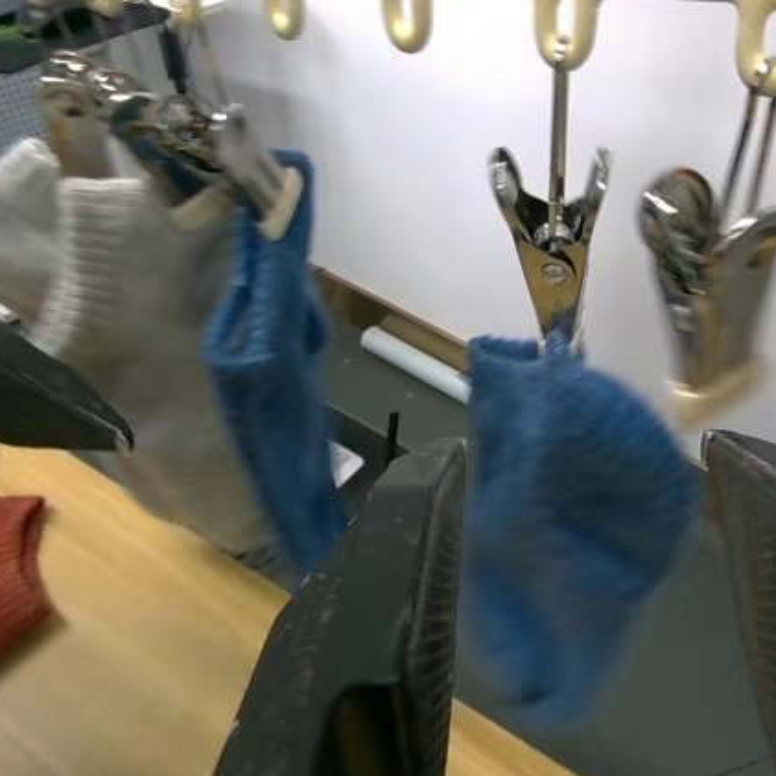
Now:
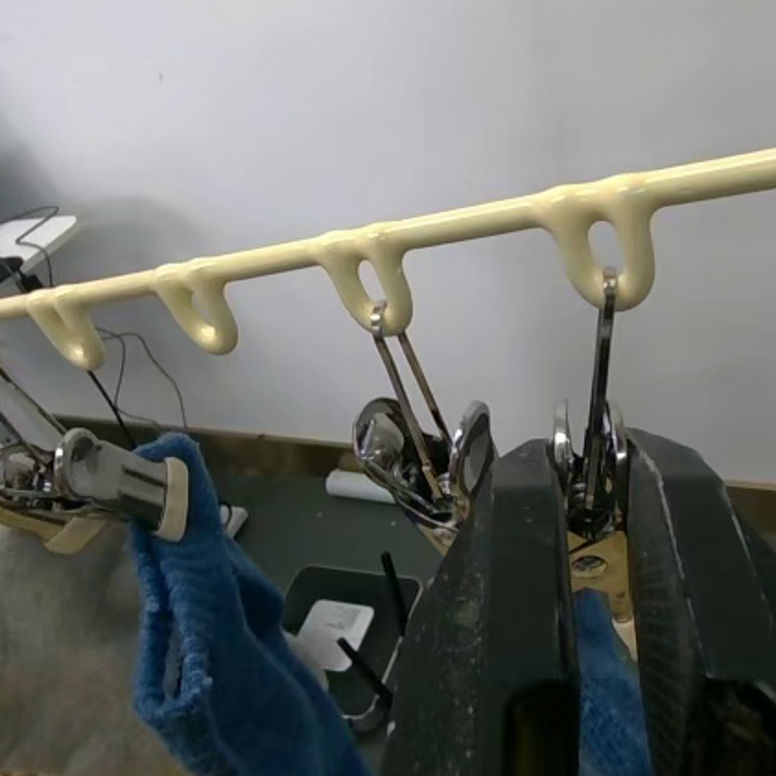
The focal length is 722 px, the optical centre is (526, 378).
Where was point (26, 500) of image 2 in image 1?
[180, 146]
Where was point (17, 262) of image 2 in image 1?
[165, 14]
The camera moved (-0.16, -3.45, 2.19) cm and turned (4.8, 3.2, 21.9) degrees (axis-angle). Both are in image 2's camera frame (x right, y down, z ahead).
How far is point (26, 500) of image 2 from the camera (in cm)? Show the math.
In image 1: (180, 146)
Lens distortion: too large to triangulate
Depth by eye ≈ 16.1 cm
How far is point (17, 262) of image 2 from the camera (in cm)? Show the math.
In image 1: (165, 14)
Lens distortion: too large to triangulate
Depth by eye ≈ 95.0 cm
